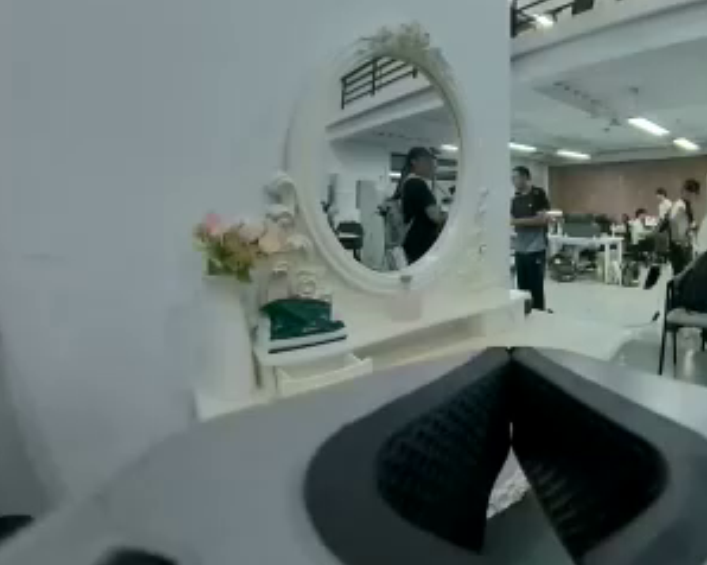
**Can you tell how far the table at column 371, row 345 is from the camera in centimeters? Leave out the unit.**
81.3

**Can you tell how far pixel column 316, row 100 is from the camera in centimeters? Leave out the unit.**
76.4

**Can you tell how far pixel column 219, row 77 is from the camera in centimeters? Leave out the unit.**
69.0

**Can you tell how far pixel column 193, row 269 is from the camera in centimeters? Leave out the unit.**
74.8

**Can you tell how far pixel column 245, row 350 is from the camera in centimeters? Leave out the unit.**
75.8

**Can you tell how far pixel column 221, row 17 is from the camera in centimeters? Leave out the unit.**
65.7

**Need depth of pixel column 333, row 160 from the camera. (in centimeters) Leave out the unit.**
86.5

